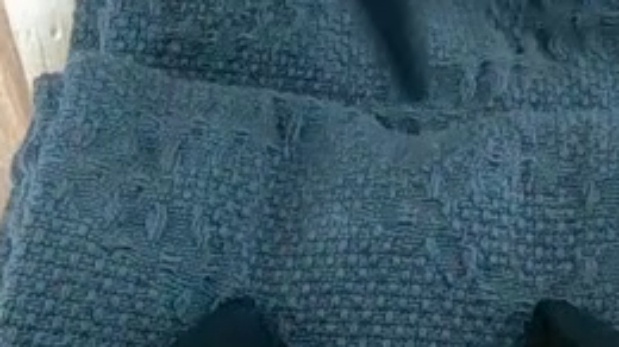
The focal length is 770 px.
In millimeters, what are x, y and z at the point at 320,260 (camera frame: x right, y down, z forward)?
(2, 12, 108)

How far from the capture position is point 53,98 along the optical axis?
0.12 meters

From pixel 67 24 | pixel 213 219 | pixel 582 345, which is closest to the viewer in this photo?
pixel 582 345

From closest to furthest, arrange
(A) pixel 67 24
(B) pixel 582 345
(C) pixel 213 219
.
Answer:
(B) pixel 582 345
(C) pixel 213 219
(A) pixel 67 24

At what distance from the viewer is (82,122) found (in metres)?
0.11

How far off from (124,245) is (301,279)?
0.03m

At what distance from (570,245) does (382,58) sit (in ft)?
0.14

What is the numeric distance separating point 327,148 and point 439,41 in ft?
0.10

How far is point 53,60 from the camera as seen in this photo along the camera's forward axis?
0.456 feet

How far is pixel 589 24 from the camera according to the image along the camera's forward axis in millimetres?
131

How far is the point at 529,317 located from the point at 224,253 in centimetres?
4.3

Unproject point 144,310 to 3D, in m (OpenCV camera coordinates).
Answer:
(-0.022, 0.018, 0.103)

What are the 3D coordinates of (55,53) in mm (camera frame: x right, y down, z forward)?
(-45, -21, 140)

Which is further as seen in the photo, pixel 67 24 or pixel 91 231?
pixel 67 24

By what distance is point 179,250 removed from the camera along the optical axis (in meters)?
0.11

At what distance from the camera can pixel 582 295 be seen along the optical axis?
0.347 feet

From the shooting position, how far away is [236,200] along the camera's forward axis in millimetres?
113

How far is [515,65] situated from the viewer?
0.13 metres

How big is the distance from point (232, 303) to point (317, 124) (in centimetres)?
3.3

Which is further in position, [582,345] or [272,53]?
[272,53]

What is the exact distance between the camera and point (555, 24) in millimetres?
132

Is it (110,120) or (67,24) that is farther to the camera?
(67,24)
